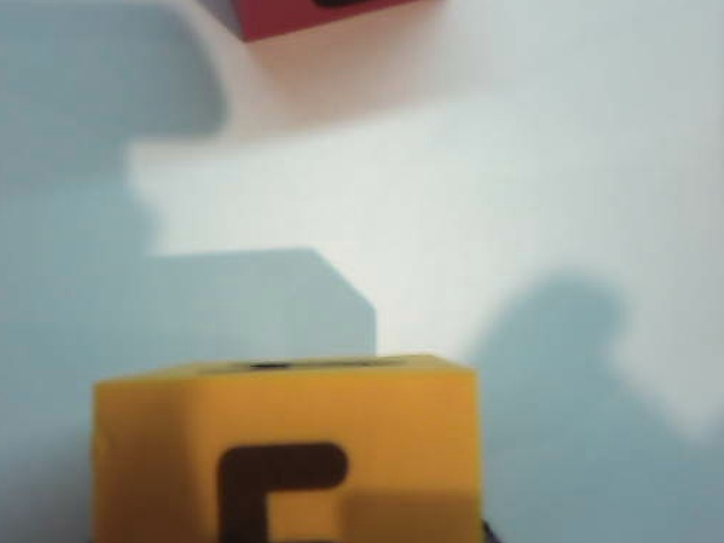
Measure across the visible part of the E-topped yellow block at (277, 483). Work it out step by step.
Actual size ≈ 4.5 cm
Opposite edges: (94, 483), (480, 483)
Size in pixels = 480 - 94 = 386 px
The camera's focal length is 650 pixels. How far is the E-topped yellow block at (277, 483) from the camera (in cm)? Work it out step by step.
Depth = focal length · actual size / size in pixels = 650 · 4.5 / 386 = 7.6 cm
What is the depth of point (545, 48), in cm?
16.1
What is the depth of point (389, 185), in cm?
15.9
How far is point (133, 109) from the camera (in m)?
0.147
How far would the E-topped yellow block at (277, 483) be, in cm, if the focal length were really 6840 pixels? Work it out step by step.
Depth = focal length · actual size / size in pixels = 6840 · 4.5 / 386 = 79.7 cm
